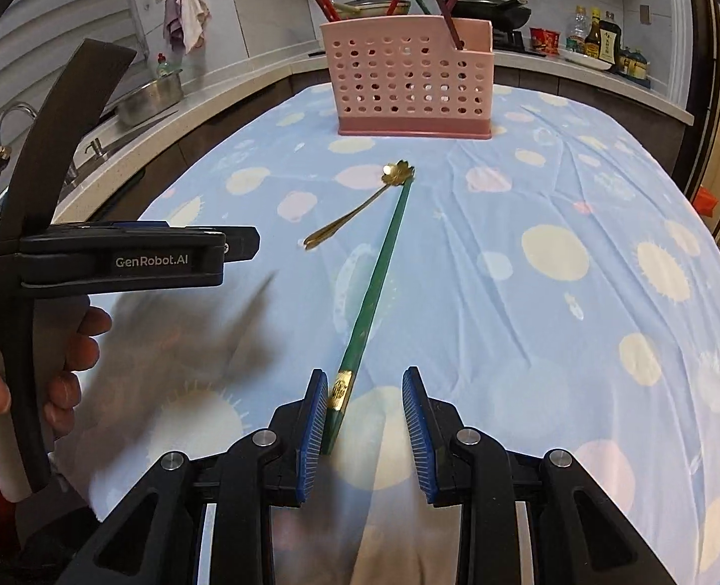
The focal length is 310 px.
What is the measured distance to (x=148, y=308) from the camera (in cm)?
19.8

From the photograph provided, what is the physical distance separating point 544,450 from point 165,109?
1.141 metres

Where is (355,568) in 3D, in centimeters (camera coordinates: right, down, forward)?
(-0.2, 10.7, 8.5)

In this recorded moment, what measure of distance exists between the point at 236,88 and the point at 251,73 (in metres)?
0.258

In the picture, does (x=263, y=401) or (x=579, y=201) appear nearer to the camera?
(x=263, y=401)

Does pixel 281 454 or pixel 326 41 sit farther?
pixel 326 41

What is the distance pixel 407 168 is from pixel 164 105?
94.2cm

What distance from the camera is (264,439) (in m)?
0.075

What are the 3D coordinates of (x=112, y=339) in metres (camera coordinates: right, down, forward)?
(-0.193, 0.034, 0.183)

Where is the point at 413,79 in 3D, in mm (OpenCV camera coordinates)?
(56, -228, 272)

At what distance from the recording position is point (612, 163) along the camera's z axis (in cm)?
25.9

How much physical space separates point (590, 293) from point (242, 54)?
1.116 metres

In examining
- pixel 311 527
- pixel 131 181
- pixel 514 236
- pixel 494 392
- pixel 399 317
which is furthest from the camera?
pixel 131 181

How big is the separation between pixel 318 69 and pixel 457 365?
95.9 cm

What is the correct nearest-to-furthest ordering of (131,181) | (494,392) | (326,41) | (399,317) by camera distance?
(494,392), (399,317), (326,41), (131,181)

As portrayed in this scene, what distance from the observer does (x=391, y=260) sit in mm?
190

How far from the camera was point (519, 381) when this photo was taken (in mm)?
129

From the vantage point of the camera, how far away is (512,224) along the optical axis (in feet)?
0.658

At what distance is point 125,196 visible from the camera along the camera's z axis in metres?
0.394

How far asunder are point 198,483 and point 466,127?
0.376 metres

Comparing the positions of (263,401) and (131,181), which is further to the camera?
(131,181)

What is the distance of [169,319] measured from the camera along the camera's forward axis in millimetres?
187

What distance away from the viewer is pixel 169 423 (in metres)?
0.136
